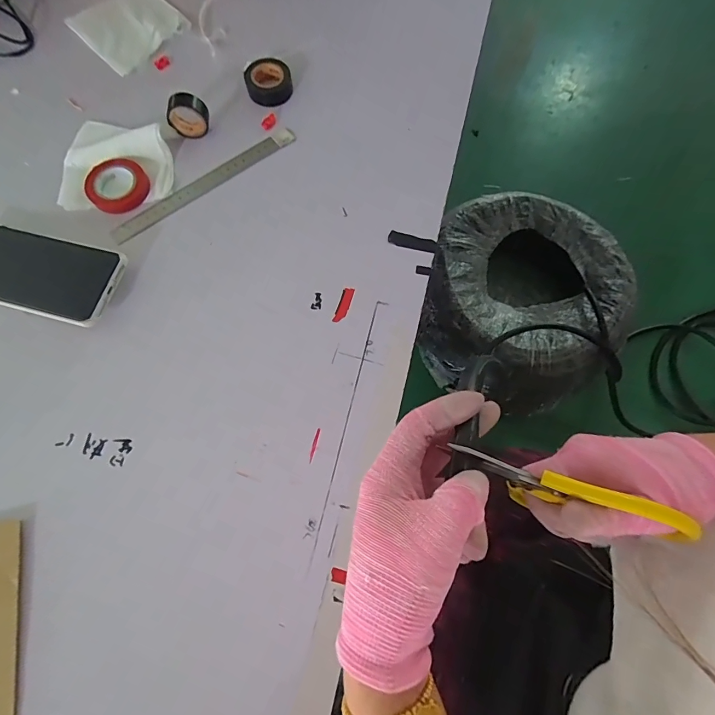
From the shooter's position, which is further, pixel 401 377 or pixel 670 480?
pixel 401 377

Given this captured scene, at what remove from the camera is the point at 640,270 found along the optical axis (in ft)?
5.318

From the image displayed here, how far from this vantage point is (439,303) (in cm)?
94.0

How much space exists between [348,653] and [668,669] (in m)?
0.184

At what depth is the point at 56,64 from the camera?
0.474 meters

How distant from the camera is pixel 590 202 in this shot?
4.942ft

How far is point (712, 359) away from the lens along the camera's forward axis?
1092 mm

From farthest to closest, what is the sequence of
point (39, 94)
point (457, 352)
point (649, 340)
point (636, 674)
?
1. point (649, 340)
2. point (457, 352)
3. point (39, 94)
4. point (636, 674)

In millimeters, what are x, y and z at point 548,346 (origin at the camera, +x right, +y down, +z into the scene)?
(445, -26, 913)

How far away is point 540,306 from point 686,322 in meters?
0.540

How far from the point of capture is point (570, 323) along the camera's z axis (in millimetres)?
944

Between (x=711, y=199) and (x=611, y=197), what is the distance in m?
0.329

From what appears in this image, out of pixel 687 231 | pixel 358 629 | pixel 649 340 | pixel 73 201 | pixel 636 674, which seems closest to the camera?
pixel 358 629

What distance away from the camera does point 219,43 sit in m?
0.480

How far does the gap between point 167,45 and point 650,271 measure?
180.9 cm

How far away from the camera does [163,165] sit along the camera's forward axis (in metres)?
0.428

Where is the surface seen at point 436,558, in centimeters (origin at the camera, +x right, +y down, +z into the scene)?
(3.8, 9.8, 19.2)

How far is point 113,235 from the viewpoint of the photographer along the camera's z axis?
1.332 ft

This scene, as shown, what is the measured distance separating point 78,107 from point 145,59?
99mm

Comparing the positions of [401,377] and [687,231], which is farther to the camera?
[687,231]

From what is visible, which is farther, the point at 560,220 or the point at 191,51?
the point at 560,220

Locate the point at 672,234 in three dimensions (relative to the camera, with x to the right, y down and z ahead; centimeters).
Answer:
(121.0, -47.3, 151.2)

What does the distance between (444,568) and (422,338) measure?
0.837m
